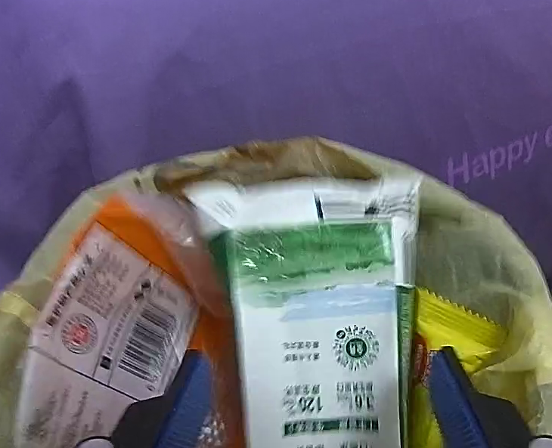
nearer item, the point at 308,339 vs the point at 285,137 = The point at 308,339
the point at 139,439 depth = 8 centimetres
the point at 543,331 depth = 12 centimetres
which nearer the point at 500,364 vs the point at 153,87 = The point at 500,364
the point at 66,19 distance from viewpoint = 25 centimetres
